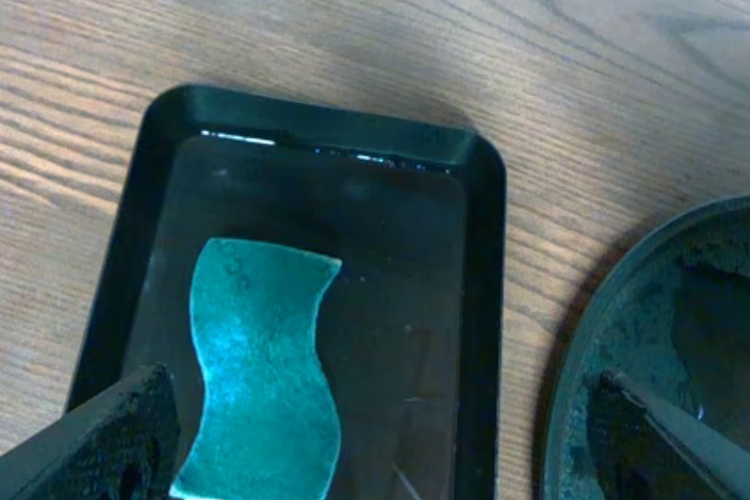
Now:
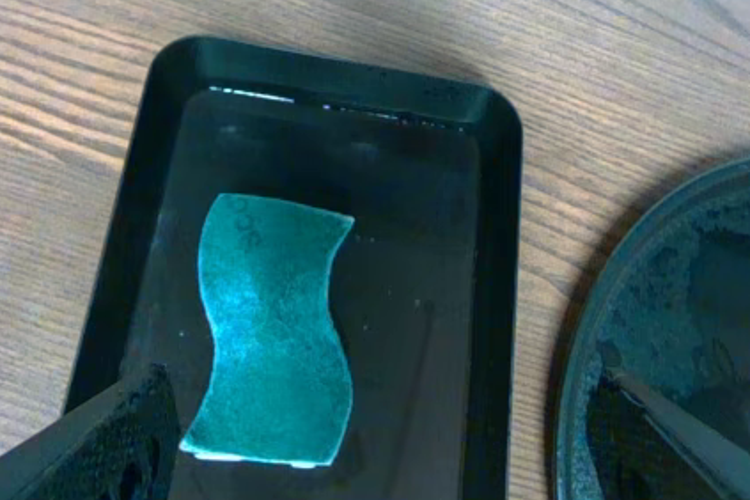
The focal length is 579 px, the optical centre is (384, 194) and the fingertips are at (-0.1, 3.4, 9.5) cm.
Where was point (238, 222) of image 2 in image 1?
[228, 266]
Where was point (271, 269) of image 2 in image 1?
[260, 313]
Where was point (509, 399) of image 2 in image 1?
[496, 439]
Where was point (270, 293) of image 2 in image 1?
[259, 336]
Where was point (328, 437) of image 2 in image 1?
[317, 480]
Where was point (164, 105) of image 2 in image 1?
[157, 150]
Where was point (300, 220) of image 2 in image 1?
[288, 264]
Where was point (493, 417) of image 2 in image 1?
[481, 456]
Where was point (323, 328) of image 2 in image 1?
[311, 371]
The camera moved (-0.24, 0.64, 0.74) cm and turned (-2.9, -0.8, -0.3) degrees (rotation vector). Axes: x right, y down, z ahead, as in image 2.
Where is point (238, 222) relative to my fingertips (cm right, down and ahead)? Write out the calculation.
Same point in image 1: (228, 266)
Lens distortion: small
Without the rotation = (228, 266) rotated by (2.9, 0.8, 0.3) degrees = (237, 235)
Shift in y = 235 − 222 = 13 px
Pixels from centre = 235 − 194 = 41 px
Depth = (focal length × move down − pixels from centre × move ahead) ÷ shift = (579 × 0.64 − 41 × 0.74) ÷ 13 = (370.56 − 30.34) ÷ 13 = 340.22 ÷ 13 = 26.2 cm
Right of the camera = (x − centre x) × depth ÷ focal length = (238 − 384) × 26.2 ÷ 579 = -6.6 cm
Down from the camera = (y − centre y) × depth ÷ focal length = (222 − 194) × 26.2 ÷ 579 = 1.3 cm
Offset = (right, down, depth) − fingertips = (-6.6, 1.3, 26.2) − (-0.1, 3.4, 9.5) = (-6.5, -2.1, 16.7) cm
Between the fingers? no
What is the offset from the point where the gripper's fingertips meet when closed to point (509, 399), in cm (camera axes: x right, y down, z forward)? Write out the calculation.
Same point in image 1: (496, 439)
Lens distortion: small
Without the rotation = (496, 439) rotated by (2.9, 0.8, 0.3) degrees = (501, 406)
Shift in x = 501 − 509 = -8 px, too small to triangulate
Depth ≈ 27.0 cm
Right of the camera ≈ 5.9 cm
Down from the camera ≈ 9.7 cm
Offset = (right, down, depth) − fingertips = (5.9, 9.7, 27.0) − (-0.1, 3.4, 9.5) = (6.0, 6.3, 17.5) cm
Between the fingers? no
